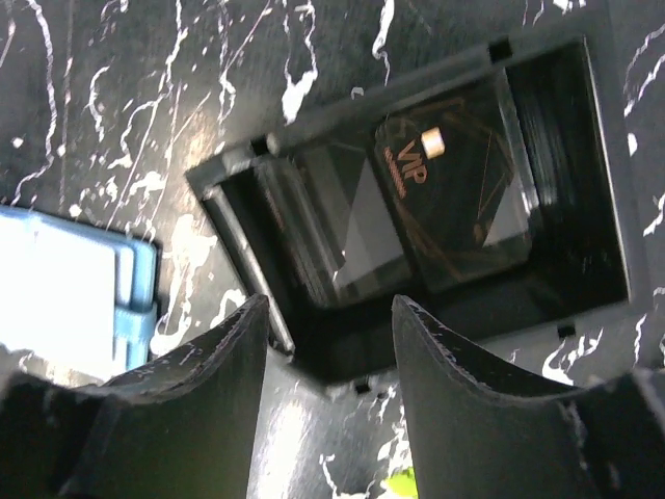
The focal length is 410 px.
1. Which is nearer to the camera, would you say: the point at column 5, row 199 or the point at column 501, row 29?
The point at column 501, row 29.
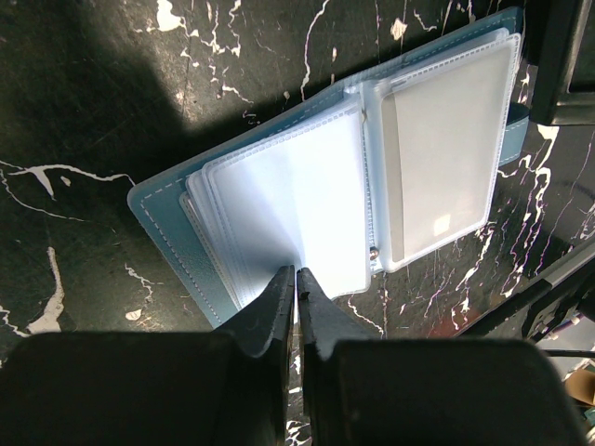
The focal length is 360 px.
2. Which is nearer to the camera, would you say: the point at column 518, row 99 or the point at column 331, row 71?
The point at column 331, row 71.
